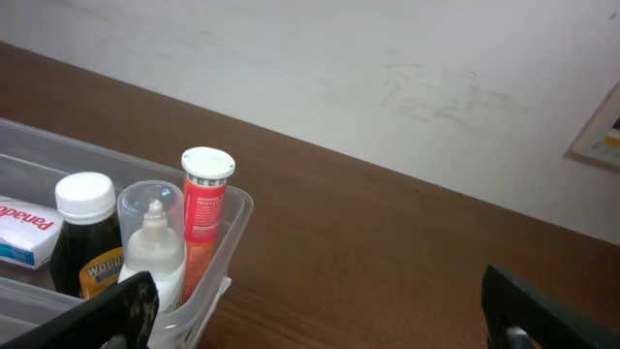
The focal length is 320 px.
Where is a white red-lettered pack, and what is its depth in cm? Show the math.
Pixel: (31, 222)
Endpoints: (17, 263), (32, 203)
Apparent span = sqrt((32 - 17)**2 + (263 - 203)**2) = 62 px
True span ~ 5.3 cm
Distance = focal length * true span / apparent span = 320 * 5.3 / 62 = 27.4 cm
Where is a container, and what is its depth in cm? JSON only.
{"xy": [42, 155], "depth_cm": 26.7}
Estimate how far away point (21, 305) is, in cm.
15.2
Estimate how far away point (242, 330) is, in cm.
26.3
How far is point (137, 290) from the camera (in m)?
0.078
